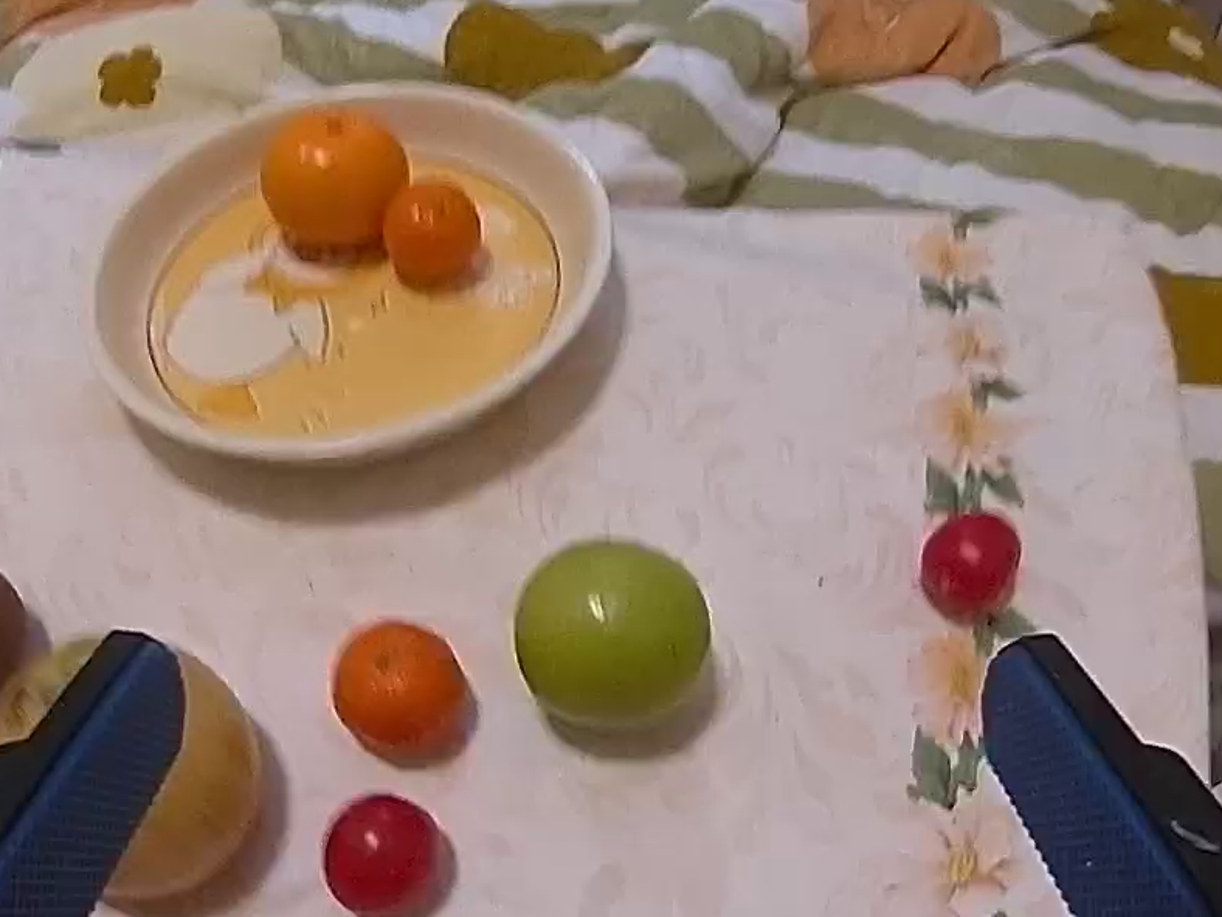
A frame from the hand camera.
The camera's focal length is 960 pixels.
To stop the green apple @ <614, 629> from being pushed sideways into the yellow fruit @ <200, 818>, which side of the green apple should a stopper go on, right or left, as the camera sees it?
left
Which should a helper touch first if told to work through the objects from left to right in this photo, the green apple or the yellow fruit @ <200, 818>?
the yellow fruit
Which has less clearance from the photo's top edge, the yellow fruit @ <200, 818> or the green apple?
the green apple
